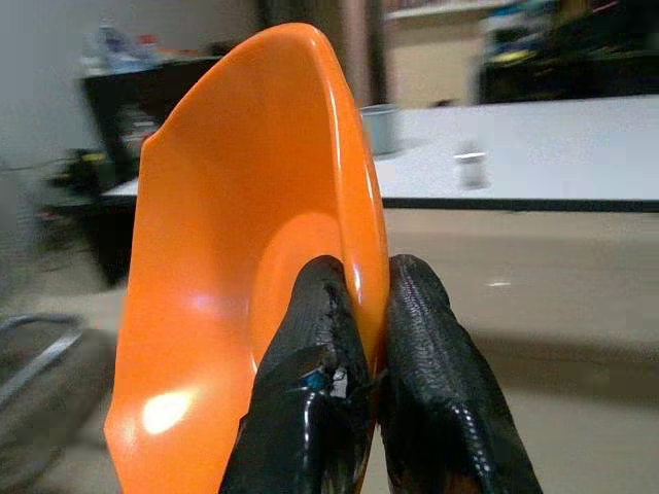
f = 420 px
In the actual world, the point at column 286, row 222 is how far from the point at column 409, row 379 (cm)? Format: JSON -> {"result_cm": 12.4}
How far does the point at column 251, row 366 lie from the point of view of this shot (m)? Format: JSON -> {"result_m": 0.196}
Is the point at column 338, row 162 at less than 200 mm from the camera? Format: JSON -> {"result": true}
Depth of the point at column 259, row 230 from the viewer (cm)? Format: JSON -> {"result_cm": 19.0}
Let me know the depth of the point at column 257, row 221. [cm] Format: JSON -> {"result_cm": 18.9}
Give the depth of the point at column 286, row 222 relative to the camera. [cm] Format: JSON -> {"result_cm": 17.8}
